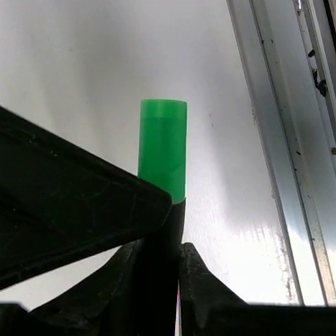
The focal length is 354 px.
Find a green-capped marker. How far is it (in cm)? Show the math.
Location: (162, 161)
Endpoints: (139, 151), (185, 152)
Size in pixels = √((185 - 139)² + (152 - 151)²) = 46 px
True size ≈ 1.5 cm
Distance from the camera = focal length · true size / size in pixels = 354 · 1.5 / 46 = 11.5 cm
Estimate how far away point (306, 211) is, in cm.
26.7
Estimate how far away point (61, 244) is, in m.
0.096
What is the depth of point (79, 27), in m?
0.297
